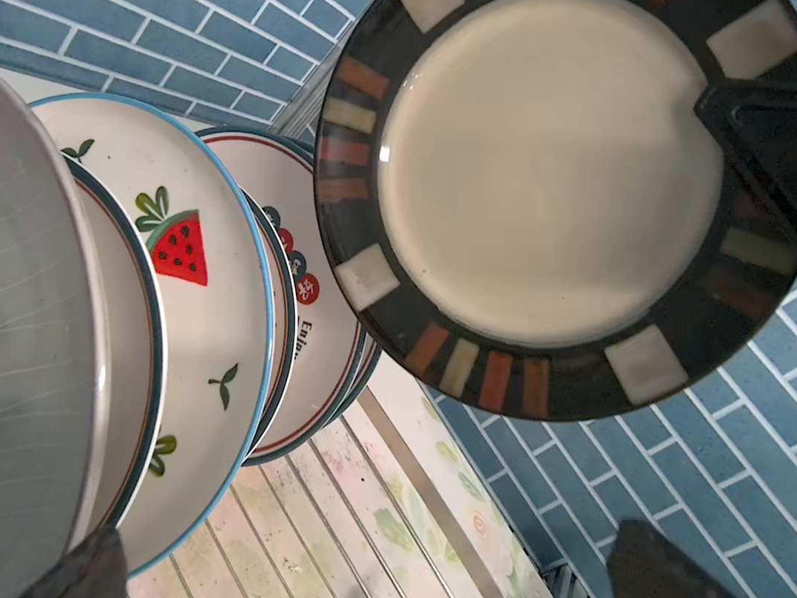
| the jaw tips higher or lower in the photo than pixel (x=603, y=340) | lower |
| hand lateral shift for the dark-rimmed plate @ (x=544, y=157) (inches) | right by 3.7 |
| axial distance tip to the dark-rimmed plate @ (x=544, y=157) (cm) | 18.3 |
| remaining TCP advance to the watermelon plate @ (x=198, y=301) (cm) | 13.2 |
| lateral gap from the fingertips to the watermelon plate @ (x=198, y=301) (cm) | left by 7.4 |
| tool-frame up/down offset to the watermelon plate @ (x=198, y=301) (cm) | down by 3.0 |
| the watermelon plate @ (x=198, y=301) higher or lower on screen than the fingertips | higher |
